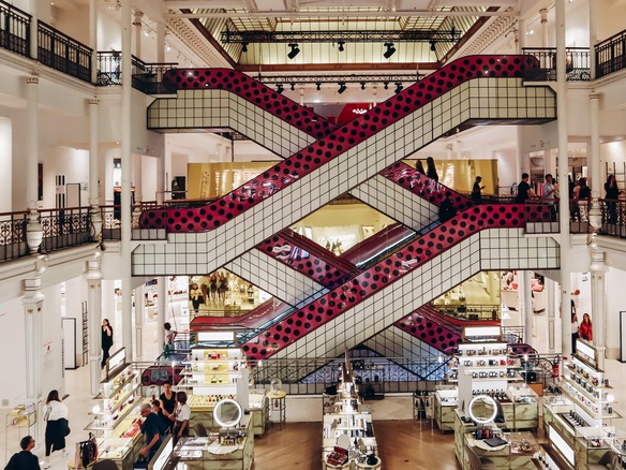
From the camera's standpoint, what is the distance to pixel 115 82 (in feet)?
48.9

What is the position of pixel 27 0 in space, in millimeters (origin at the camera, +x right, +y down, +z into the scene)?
(-6022, -4955, 13038)

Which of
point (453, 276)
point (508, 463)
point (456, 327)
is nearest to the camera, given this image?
point (508, 463)

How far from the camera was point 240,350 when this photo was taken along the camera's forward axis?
473 inches

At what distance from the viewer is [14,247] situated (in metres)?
10.8

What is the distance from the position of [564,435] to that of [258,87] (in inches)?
417

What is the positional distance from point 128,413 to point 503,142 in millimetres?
16818

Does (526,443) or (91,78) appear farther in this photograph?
(91,78)

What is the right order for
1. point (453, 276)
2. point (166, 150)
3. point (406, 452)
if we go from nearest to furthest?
point (406, 452)
point (453, 276)
point (166, 150)

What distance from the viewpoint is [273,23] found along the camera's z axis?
2442 centimetres

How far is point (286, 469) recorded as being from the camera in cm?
1047

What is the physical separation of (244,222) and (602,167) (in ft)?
41.0

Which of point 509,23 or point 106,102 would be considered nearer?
point 106,102

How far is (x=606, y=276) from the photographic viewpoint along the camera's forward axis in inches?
656

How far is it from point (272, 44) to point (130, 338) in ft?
53.0

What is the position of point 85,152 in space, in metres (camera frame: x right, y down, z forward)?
(-7.00, -2.53, 18.90)

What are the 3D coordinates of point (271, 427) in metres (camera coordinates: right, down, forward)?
(-0.86, 4.07, 12.71)

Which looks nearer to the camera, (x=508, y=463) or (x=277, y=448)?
(x=508, y=463)

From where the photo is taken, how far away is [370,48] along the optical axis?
2598 centimetres

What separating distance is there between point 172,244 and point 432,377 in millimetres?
6849

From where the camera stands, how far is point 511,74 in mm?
13924

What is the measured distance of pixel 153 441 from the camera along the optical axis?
955cm

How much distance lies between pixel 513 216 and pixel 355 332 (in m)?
4.54
